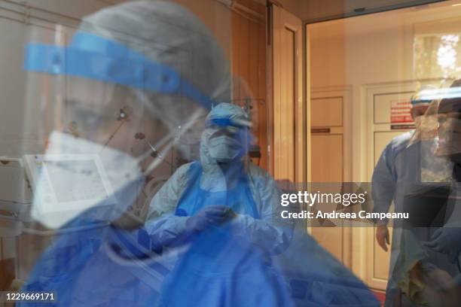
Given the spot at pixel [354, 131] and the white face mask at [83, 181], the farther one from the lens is the spot at pixel [354, 131].
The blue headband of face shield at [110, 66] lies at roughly 0.695 m from the camera.
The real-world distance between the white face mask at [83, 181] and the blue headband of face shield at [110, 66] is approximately 0.138 m.
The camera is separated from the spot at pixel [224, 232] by 0.613 m.
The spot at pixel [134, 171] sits 0.701 m from the camera.
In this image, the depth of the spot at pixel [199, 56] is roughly 0.725 m.
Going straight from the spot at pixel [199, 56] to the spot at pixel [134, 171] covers 0.161 m.
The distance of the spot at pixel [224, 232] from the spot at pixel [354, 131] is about 0.283 m.
